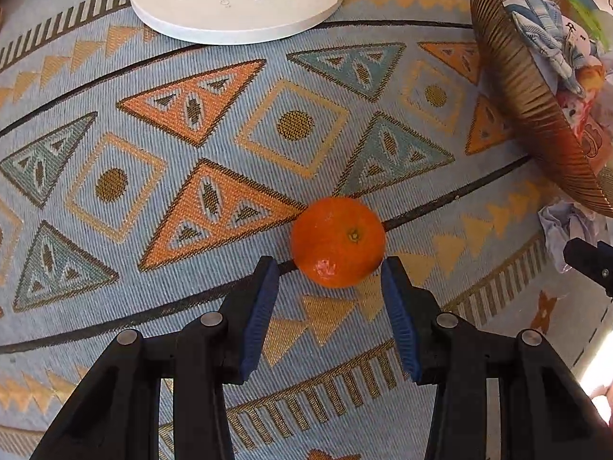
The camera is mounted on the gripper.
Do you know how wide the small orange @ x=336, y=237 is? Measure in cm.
3.8 cm
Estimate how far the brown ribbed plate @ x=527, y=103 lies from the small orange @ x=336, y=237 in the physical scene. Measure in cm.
13.3 cm
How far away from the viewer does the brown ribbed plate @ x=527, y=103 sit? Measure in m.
0.136 m
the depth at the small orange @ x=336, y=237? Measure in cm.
11.1 cm
